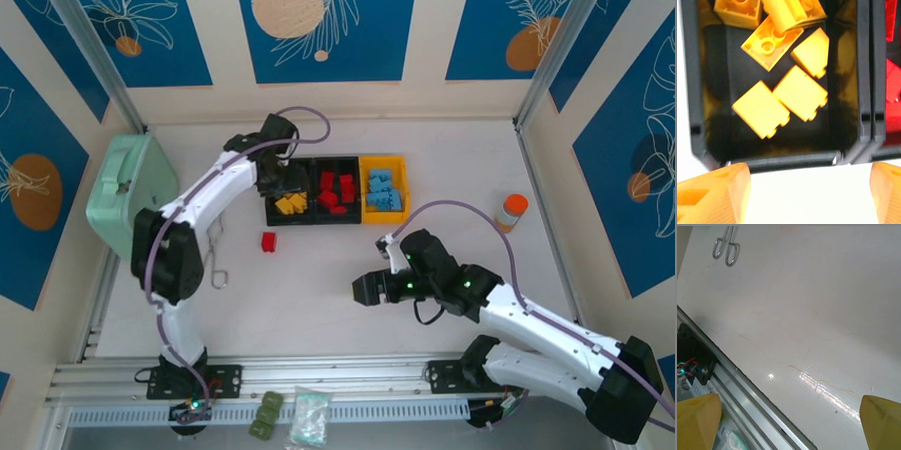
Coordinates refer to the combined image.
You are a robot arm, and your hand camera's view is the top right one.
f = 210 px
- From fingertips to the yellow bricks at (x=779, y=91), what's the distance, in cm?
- 9.7 centimeters
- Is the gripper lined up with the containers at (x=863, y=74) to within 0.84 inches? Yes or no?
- no
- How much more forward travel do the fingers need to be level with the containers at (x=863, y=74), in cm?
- 6.8 centimeters
